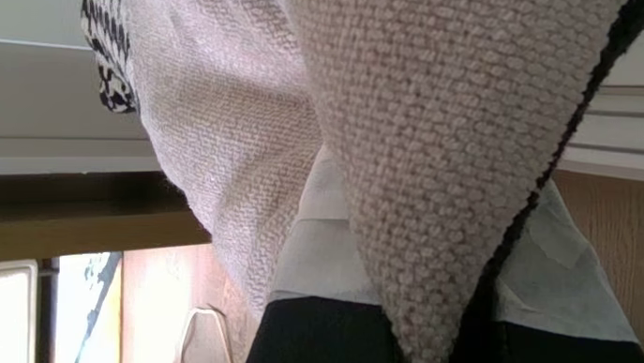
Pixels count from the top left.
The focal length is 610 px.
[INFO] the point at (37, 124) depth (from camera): 58.1 centimeters
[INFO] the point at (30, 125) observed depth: 57.9 centimeters
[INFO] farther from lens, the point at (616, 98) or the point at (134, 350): the point at (134, 350)
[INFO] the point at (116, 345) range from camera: 234.9 centimeters
